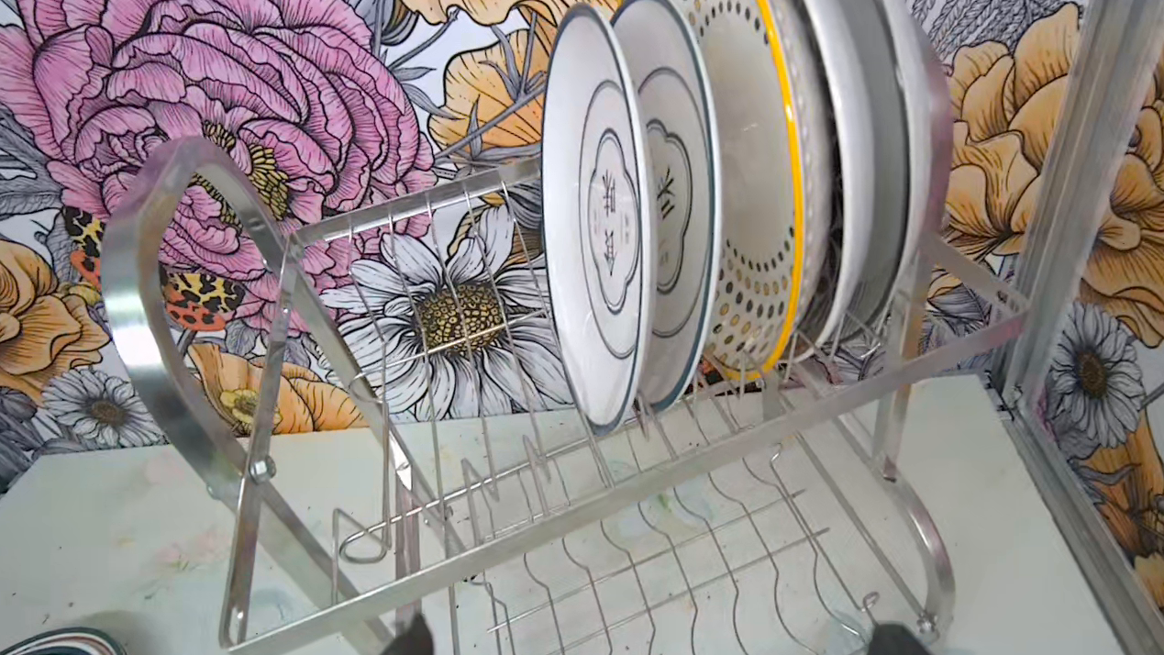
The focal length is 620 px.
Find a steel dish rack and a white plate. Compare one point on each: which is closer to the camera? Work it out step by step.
Steel dish rack: pixel (663, 575), depth ≈ 53.0 cm
White plate: pixel (651, 43), depth ≈ 27.9 cm
Depths: 27.9 < 53.0
Closer to the camera: white plate
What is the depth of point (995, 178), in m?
0.545
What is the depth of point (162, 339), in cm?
21.0
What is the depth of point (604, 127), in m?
0.284
